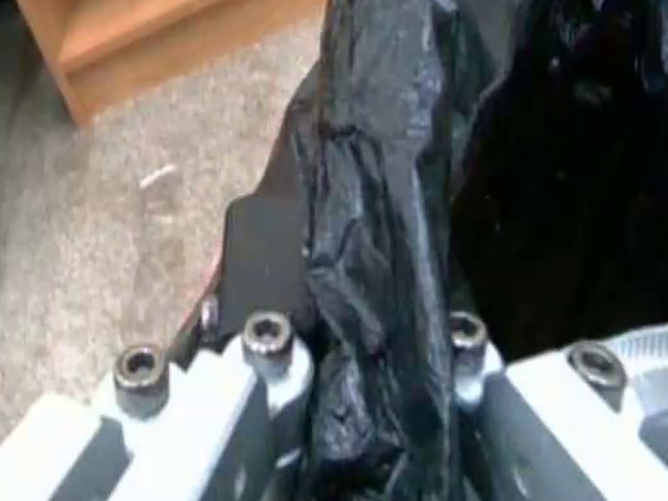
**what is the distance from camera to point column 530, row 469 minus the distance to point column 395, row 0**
-0.8 in

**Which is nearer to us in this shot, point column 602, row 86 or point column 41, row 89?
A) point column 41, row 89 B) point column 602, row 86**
B

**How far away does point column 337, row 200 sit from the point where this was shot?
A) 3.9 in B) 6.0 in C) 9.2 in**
A

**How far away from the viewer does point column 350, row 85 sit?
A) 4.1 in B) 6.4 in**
A

